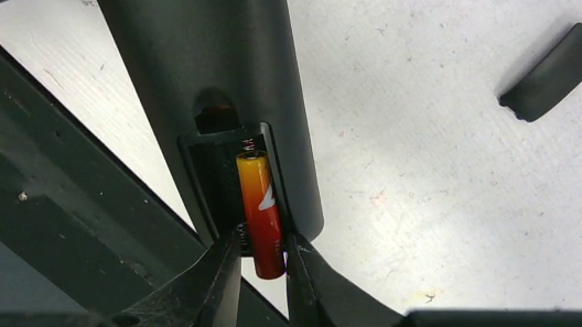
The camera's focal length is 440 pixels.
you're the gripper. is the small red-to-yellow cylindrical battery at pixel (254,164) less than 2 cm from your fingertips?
No.
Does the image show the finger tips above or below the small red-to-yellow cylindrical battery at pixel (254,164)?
Below.
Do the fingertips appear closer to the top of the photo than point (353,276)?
Yes.
